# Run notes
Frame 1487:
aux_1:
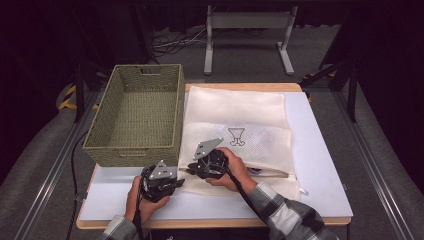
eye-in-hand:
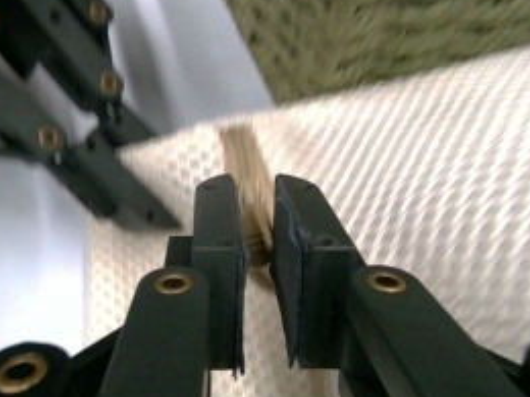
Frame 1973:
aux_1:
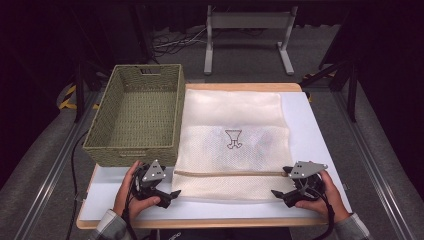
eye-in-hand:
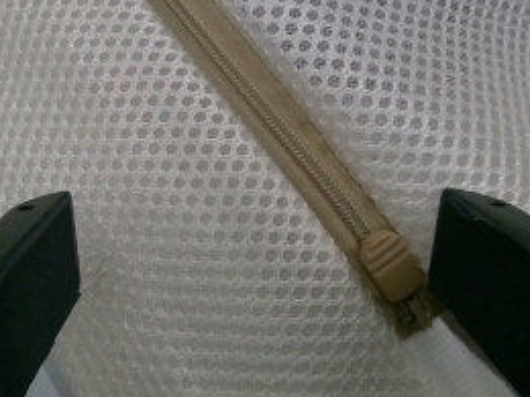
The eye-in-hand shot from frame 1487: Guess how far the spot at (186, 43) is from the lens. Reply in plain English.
20.0 centimetres from the camera.
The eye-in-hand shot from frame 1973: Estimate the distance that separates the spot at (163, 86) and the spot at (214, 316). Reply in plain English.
The distance is about 5.7 centimetres.
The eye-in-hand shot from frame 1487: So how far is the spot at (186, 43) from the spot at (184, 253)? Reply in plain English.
Close to 14.7 centimetres.
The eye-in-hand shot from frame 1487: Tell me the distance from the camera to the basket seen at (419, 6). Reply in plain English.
Somewhere near 12.8 centimetres.
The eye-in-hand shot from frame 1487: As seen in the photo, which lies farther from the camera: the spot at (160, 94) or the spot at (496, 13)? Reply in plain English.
The spot at (160, 94) lies farther out.
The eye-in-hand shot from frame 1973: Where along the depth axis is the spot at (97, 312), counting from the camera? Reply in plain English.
Estimated at 10.4 centimetres.
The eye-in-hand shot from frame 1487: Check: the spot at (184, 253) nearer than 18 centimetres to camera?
yep
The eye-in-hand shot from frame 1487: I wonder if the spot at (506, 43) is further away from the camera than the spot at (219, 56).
nope
